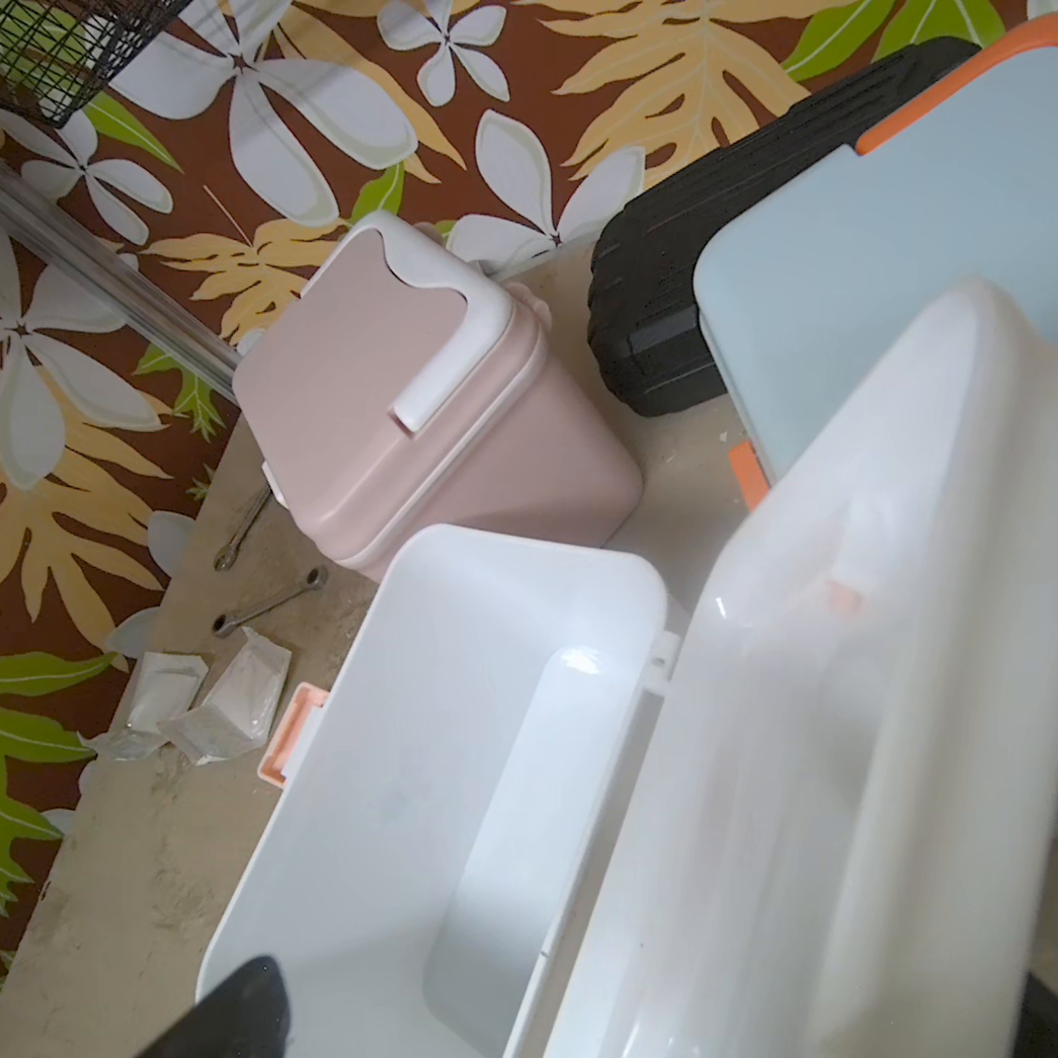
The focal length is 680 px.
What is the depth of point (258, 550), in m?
0.661
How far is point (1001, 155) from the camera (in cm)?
21.3
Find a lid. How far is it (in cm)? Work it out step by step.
Location: (352, 377)
Edge pixels: (274, 485), (472, 267)
Size in the image = sqrt((472 - 274)^2 + (485 - 267)^2) = 294 px
Physical size: about 14.8 cm
Distance from the camera = focal length * physical size / size in the image = 680 * 14.8 / 294 = 34.2 cm
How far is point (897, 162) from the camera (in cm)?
23.3
